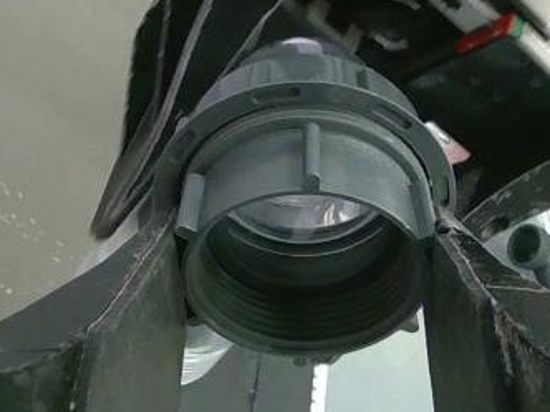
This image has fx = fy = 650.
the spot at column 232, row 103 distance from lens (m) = 0.131
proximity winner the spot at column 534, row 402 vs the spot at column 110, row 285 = spot at column 534, row 402
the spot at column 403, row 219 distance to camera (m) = 0.122
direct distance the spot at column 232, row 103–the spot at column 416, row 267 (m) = 0.050
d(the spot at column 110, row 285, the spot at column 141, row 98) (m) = 0.125
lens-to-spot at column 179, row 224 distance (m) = 0.125
